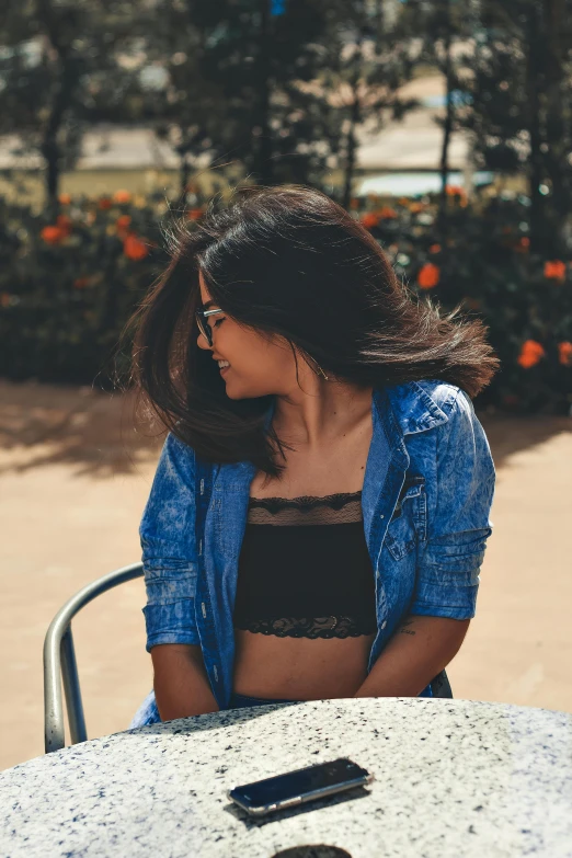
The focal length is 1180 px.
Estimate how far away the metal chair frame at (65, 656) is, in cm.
226.0
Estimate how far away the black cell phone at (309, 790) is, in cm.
147.0
